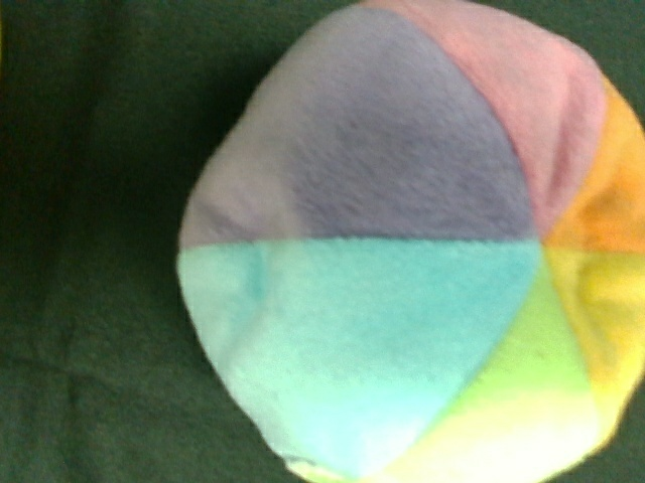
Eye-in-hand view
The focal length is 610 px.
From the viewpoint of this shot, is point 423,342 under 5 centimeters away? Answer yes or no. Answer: No.
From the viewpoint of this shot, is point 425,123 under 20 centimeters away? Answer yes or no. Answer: Yes.
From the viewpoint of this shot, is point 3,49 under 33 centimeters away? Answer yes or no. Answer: Yes.
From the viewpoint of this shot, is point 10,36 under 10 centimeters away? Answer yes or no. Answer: No.
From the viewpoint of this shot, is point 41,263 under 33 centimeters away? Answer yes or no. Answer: Yes.
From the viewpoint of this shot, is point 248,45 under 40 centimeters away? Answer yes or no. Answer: Yes.
